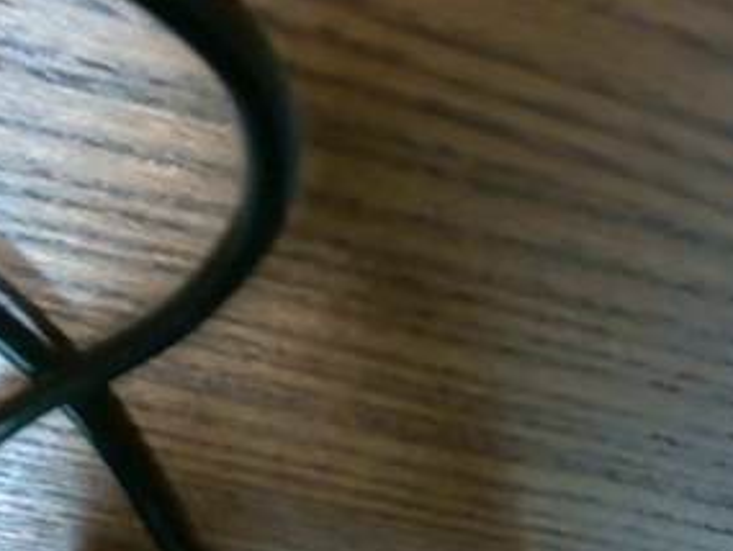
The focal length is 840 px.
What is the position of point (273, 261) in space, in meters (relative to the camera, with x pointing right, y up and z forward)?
(-0.009, 0.001, 0.079)

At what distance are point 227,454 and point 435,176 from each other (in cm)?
3.6

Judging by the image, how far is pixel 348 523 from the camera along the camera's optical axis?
0.299ft

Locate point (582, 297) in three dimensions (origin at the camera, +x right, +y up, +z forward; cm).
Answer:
(2.1, -0.2, 8.3)

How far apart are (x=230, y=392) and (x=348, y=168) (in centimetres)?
2.6

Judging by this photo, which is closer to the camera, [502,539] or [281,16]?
[281,16]

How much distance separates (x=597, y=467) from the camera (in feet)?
0.298

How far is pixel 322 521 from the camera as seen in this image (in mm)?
91

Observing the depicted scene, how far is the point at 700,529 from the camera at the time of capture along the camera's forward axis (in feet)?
0.310

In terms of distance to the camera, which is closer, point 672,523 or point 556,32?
point 556,32

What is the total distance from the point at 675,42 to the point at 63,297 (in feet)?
0.198

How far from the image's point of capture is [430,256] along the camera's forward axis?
80mm

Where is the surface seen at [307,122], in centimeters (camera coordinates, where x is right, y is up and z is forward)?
(-0.5, 1.3, 7.5)

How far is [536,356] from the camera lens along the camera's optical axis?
8.5 centimetres

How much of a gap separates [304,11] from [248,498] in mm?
50

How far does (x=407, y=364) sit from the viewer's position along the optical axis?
8.4 centimetres

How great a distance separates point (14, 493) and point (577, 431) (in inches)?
2.41

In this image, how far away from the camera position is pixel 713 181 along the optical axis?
0.080 meters

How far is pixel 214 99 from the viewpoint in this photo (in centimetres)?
7.4
